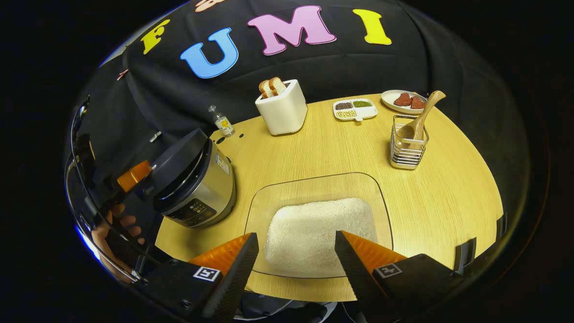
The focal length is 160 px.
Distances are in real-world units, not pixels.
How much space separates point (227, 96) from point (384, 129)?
0.787 meters

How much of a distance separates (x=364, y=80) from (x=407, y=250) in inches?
33.20

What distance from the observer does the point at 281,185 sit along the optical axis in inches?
15.52

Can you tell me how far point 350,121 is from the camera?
1.623 feet

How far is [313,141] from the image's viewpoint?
18.92 inches

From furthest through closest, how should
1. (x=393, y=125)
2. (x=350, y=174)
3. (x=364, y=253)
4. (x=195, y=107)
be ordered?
(x=195, y=107) > (x=350, y=174) > (x=393, y=125) > (x=364, y=253)

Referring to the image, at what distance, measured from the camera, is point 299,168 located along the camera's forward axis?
16.44 inches

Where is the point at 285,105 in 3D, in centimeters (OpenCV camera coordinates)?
(-0.8, -20.0, 46.5)

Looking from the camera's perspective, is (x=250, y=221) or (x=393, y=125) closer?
(x=393, y=125)

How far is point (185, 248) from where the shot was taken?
0.332m

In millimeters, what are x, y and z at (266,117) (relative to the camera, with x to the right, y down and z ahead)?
(-70, -169, 511)

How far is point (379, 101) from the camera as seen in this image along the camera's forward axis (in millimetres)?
531

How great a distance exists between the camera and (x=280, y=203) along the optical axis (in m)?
0.351

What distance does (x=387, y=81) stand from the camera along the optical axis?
24.34 inches

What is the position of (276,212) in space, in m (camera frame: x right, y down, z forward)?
(-0.025, 0.129, 0.336)

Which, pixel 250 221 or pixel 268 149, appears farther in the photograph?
pixel 268 149

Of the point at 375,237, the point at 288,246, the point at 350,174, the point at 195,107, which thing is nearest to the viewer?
the point at 375,237

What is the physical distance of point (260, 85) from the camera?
1.552 feet

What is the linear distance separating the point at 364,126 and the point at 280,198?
0.358 m

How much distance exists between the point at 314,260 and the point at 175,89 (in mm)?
1056

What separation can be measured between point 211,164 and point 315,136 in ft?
1.083

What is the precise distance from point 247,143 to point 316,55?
581mm

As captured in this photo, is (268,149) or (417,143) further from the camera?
(268,149)
